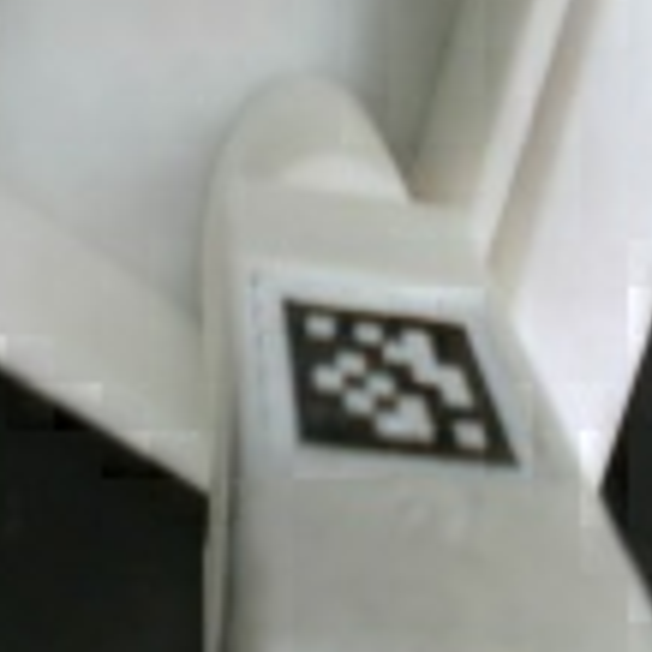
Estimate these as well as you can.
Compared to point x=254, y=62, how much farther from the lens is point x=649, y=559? 3.5cm.
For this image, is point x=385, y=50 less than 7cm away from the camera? No.
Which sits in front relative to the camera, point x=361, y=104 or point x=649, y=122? Point x=649, y=122.
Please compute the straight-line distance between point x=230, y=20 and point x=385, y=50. 2.4cm.
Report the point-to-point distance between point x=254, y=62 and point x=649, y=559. 9.3cm.
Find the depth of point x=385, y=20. 14.6cm.
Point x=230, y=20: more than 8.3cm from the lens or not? Yes.
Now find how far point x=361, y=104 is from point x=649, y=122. 4.4cm.
